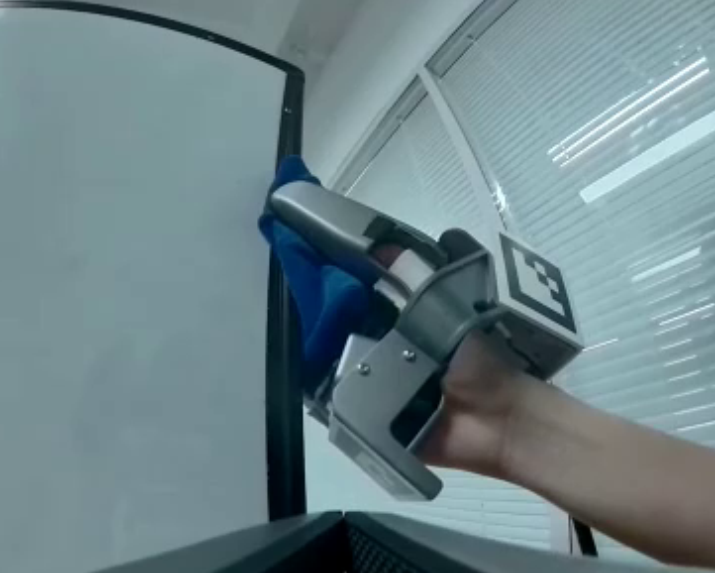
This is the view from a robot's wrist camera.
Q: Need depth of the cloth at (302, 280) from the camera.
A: Its depth is about 16.0 cm.
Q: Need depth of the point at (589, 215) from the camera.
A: Its depth is about 46.0 cm.
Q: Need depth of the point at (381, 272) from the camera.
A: Its depth is about 15.3 cm.
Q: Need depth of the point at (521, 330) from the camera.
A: Its depth is about 14.1 cm.
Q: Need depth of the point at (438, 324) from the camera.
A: Its depth is about 12.7 cm.
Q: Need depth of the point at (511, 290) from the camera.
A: Its depth is about 14.2 cm.
